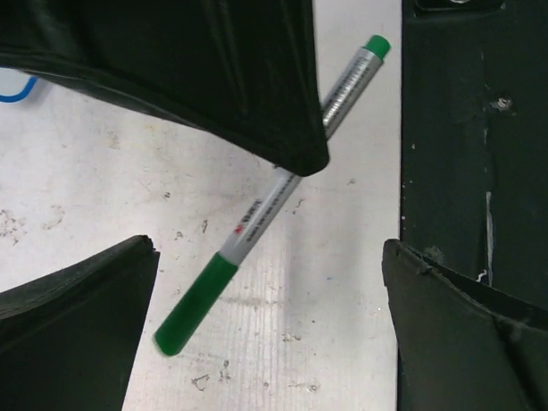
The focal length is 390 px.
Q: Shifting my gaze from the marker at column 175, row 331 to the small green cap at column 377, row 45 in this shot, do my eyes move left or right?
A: right
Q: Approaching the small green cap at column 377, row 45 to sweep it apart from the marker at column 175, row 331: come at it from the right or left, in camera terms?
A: left
